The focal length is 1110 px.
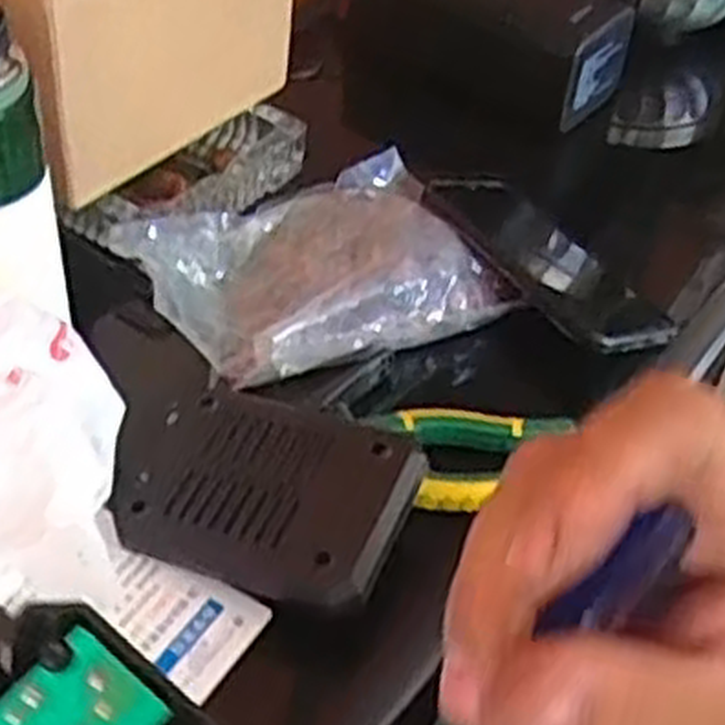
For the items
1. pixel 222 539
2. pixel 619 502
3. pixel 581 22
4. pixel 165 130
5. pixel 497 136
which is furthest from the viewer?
pixel 497 136

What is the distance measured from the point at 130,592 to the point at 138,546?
2.3 centimetres

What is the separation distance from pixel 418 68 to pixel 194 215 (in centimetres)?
28.4

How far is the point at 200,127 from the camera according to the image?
698 millimetres

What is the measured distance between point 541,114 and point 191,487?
1.443ft

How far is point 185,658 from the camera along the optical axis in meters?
0.472

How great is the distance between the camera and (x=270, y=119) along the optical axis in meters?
0.708

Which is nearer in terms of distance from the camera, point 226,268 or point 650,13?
point 226,268

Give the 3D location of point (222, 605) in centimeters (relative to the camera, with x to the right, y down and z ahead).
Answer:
(-6.1, 10.5, 49.0)

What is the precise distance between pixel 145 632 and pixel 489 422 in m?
0.194

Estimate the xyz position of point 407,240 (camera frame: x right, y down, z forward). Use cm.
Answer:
(2.4, -6.7, 60.8)

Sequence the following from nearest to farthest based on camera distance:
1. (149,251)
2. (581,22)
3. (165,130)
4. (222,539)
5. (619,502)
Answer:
(619,502)
(222,539)
(149,251)
(165,130)
(581,22)

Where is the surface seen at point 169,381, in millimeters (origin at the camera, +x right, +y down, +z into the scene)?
(-103, 10, 593)

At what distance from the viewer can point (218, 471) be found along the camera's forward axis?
51.6cm

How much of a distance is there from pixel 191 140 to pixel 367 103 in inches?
9.51

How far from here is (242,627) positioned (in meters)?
0.484

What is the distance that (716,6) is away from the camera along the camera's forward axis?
2.715 feet

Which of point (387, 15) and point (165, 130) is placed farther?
point (387, 15)

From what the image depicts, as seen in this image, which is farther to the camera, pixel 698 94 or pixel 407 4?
pixel 698 94

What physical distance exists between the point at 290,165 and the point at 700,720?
0.560 metres

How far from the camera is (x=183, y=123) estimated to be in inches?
27.11

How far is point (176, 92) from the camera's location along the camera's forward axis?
671 mm

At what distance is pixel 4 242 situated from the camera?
0.518 meters
